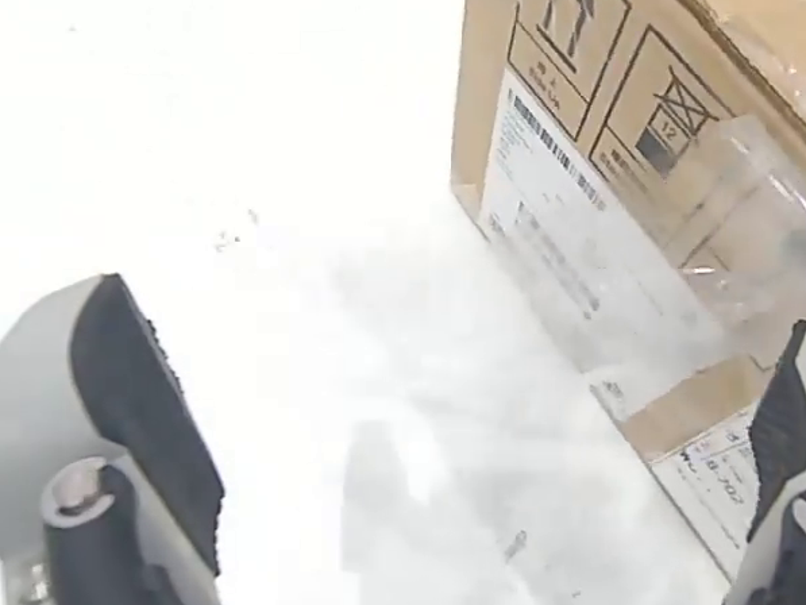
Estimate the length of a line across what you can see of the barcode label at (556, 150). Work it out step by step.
True span ~ 4.7 cm
Edge pixels: (509, 93), (602, 206)
Span in pixels = sqrt((602 - 509)**2 + (206 - 93)**2) = 146 px
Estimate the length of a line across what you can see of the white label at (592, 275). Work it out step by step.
True span ~ 10.5 cm
Edge pixels: (490, 143), (676, 383)
Span in pixels = sqrt((676 - 490)**2 + (383 - 143)**2) = 304 px
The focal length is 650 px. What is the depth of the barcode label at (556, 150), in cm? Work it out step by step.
Depth = focal length * true span / span in pixels = 650 * 4.7 / 146 = 20.9 cm
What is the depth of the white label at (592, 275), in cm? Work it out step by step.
Depth = focal length * true span / span in pixels = 650 * 10.5 / 304 = 22.5 cm
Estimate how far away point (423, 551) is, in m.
0.235
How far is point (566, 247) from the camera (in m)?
0.223
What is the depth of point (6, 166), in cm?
27.7
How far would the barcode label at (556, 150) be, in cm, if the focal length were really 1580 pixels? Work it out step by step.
Depth = focal length * true span / span in pixels = 1580 * 4.7 / 146 = 50.9 cm
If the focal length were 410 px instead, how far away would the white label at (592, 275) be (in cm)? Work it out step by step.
Depth = focal length * true span / span in pixels = 410 * 10.5 / 304 = 14.2 cm
